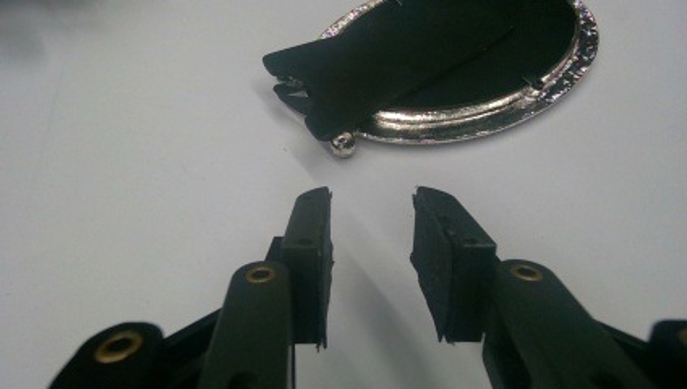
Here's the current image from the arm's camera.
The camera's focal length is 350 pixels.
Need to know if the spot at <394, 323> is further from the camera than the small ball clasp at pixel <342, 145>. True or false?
False.
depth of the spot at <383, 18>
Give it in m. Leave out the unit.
0.201
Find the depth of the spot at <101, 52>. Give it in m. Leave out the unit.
0.220
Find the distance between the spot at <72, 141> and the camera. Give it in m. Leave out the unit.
0.180
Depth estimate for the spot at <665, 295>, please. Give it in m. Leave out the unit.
0.125
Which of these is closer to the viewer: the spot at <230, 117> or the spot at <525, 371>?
spot at <525, 371>
